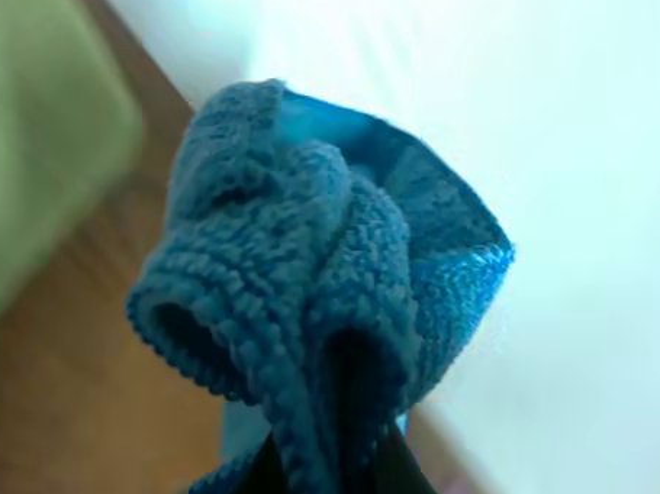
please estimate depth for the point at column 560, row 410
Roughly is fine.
59cm
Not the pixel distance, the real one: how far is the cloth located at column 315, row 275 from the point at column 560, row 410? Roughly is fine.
63cm
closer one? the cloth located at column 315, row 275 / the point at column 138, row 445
The cloth located at column 315, row 275
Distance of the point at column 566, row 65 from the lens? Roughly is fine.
30cm
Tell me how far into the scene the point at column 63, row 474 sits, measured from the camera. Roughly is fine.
28cm
